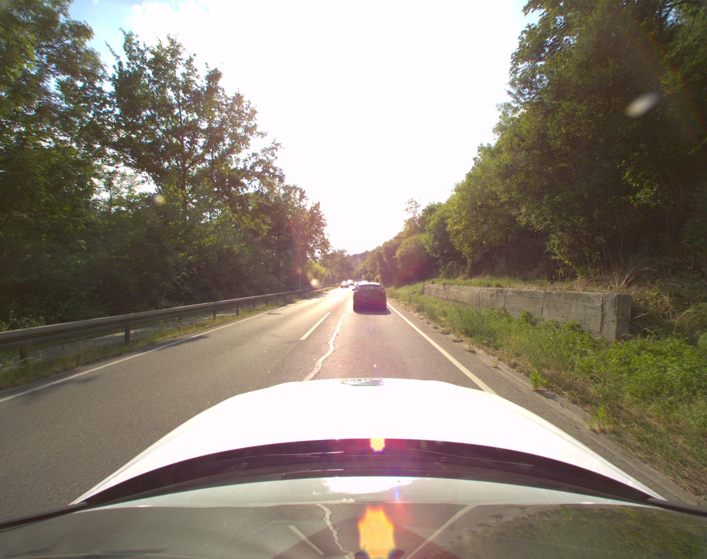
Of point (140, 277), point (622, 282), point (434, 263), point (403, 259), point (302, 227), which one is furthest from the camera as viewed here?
point (403, 259)

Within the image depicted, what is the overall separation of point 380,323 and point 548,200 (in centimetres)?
610

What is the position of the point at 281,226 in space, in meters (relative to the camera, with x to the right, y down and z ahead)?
(-9.89, -6.42, 33.79)

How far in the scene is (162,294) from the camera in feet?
40.8

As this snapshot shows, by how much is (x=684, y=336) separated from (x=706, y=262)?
220 cm

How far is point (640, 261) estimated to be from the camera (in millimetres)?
6200

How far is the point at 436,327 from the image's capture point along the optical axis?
8393mm

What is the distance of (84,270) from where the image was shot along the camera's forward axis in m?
8.34

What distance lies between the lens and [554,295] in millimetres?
6447

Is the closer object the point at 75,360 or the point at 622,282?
the point at 75,360

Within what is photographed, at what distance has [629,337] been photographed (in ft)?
15.0

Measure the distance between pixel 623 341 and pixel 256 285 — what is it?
2168cm

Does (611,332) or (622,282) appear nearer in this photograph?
(611,332)

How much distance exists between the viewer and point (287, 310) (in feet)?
48.2

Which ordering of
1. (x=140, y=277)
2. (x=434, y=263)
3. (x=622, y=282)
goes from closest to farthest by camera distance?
(x=622, y=282) → (x=140, y=277) → (x=434, y=263)

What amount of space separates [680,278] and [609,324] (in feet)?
4.80

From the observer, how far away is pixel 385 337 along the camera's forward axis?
23.3ft

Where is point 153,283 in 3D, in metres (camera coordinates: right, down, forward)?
(-9.08, 0.24, 11.70)

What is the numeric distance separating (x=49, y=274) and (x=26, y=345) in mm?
4619

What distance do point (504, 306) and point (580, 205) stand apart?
3.47 meters

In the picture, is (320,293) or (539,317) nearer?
(539,317)

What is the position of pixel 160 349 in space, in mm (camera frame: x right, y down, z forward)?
(-4638, 1655, 6191)

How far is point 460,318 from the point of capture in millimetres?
7708
